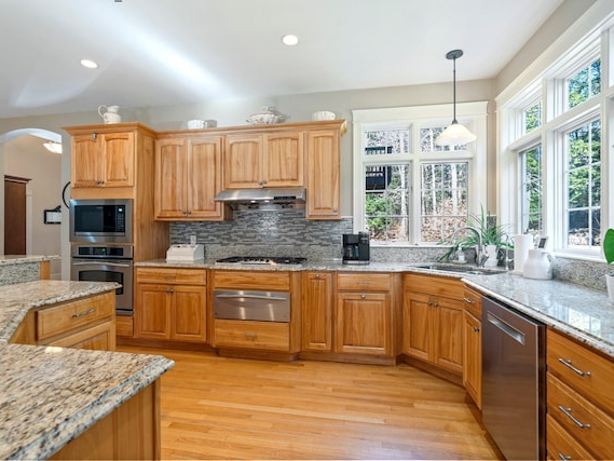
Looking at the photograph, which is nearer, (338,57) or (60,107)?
(338,57)

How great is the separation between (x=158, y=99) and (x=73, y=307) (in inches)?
113

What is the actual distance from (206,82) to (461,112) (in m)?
2.67

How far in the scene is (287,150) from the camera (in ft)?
10.6

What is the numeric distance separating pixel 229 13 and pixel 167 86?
1466 mm

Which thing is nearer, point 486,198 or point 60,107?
point 486,198

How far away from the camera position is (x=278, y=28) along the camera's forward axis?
238 centimetres

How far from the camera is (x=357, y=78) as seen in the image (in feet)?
10.4

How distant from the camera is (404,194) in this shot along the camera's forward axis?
135 inches

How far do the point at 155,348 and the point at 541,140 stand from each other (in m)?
4.03

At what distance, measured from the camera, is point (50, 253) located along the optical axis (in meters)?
6.55

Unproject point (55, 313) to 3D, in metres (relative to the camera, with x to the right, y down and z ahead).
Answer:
(-1.26, 0.42, 1.55)

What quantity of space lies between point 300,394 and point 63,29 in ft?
10.9

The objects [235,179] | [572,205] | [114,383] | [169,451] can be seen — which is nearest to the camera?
[114,383]

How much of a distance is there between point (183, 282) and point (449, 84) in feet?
11.2

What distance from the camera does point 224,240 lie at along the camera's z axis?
3.69 metres

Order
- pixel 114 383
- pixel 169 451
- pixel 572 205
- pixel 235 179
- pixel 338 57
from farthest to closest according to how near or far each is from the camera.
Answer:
pixel 235 179
pixel 338 57
pixel 572 205
pixel 169 451
pixel 114 383

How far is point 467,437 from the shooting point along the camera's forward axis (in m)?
1.86

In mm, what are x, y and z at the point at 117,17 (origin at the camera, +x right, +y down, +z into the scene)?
(-1374, -1536, 2237)

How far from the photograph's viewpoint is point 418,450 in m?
1.75

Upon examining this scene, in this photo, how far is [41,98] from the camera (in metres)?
3.61

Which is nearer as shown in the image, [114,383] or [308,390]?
[114,383]

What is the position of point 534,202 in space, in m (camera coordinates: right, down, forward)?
(2.00, -0.25, 2.73)
